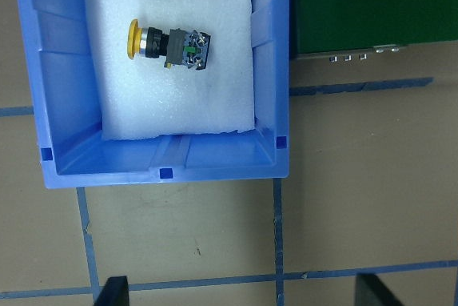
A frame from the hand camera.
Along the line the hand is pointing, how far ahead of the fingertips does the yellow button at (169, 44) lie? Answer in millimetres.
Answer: 213
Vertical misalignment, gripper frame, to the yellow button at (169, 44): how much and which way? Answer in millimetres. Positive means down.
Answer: -138
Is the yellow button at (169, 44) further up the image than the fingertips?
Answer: yes
